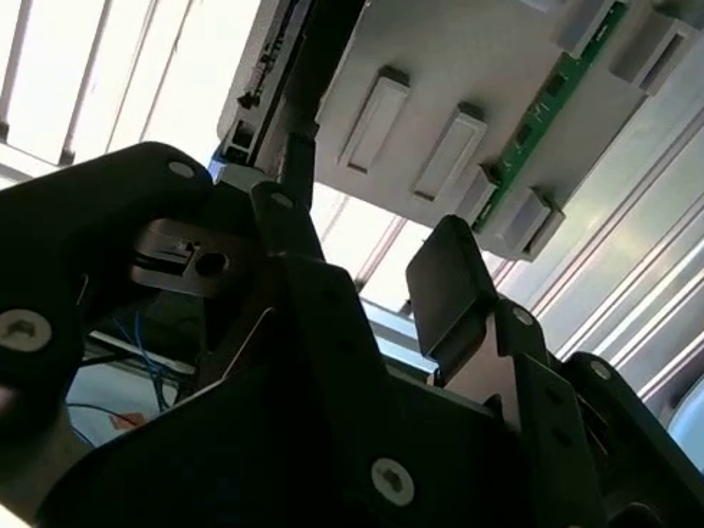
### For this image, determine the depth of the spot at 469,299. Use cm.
13.0 cm.

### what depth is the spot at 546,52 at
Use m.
About 0.295 m.

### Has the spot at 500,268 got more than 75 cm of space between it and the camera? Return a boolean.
False

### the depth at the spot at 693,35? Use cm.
Around 27.5 cm.

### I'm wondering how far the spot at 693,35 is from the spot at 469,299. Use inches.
That's roughly 9.2 in.

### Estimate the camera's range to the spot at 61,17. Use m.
That's 0.291 m.

